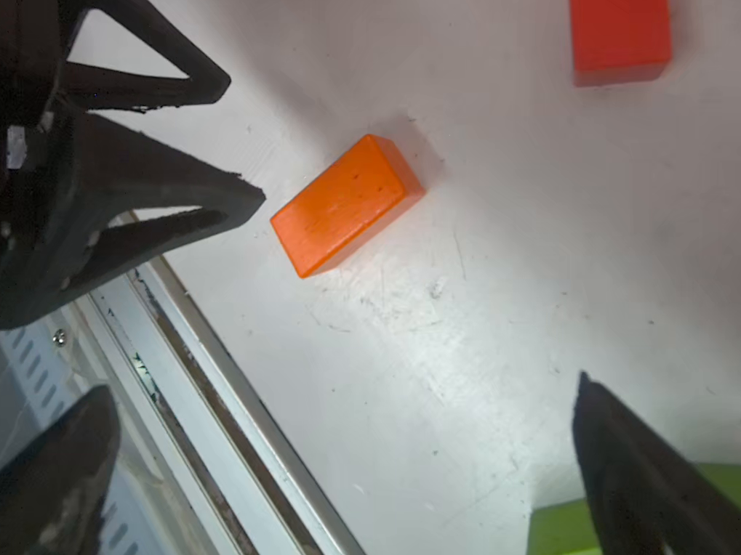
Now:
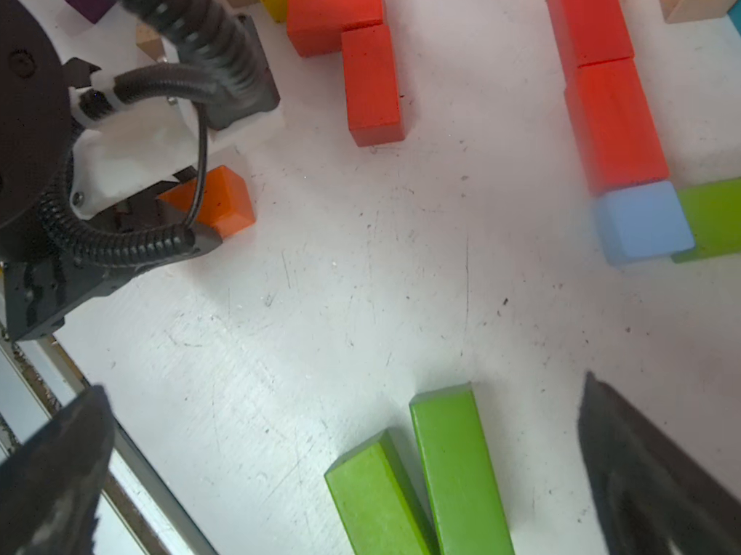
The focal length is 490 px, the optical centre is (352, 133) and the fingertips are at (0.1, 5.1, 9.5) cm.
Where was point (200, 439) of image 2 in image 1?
[352, 441]
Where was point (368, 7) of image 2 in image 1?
out of view
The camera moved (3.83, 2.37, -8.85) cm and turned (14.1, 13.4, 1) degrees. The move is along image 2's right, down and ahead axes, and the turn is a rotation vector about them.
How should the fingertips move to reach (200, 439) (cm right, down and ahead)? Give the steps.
In image 1: (352, 441)
Lens distortion: small
With the camera's turn undone = (352, 441) rotated by (-14.1, -13.4, -1) degrees = (229, 660)
Shift in y = 660 − 439 = 221 px
Pixels from centre = 660 − 133 = 527 px
Depth = (focal length × move down − pixels from centre × move ahead) ÷ shift = (490 × 2.37 − 527 × (-8.85)) ÷ 221 = (1161.3 − (-4663.95)) ÷ 221 = 5825.25 ÷ 221 = 26.4 cm
Right of the camera ≈ -8.2 cm
Down from the camera ≈ 15.5 cm
From the fingertips = (right, down, depth) − fingertips = (-8.2, 15.5, 26.4) − (0.1, 5.1, 9.5) = (-8.3, 10.4, 16.9) cm
Between the fingers? no
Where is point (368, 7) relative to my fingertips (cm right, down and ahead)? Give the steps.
In image 1: out of view, so can't triangulate
Estimated depth ≈ 29.5 cm
Right of the camera ≈ 0.9 cm
Down from the camera ≈ -7.1 cm
From the fingertips = (right, down, depth) − fingertips = (0.9, -7.1, 29.5) − (0.1, 5.1, 9.5) = (0.8, -12.2, 20.0) cm
Between the fingers? no
